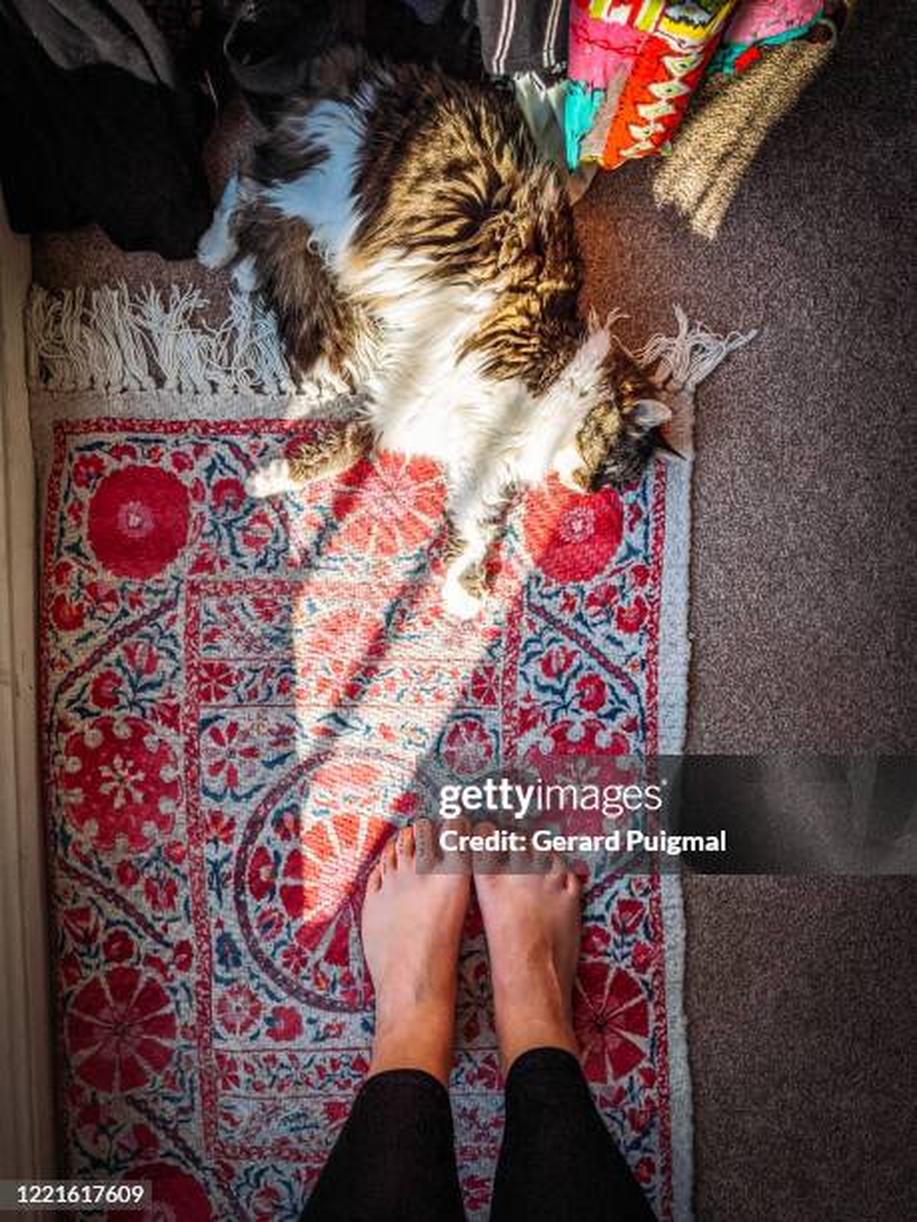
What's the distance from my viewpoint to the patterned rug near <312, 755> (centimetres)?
118.7
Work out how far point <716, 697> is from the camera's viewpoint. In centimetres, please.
121.6
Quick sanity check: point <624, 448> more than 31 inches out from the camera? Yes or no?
Yes
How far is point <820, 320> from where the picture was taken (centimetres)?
122.5
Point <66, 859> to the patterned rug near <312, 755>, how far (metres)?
0.236
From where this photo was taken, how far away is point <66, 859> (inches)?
46.4
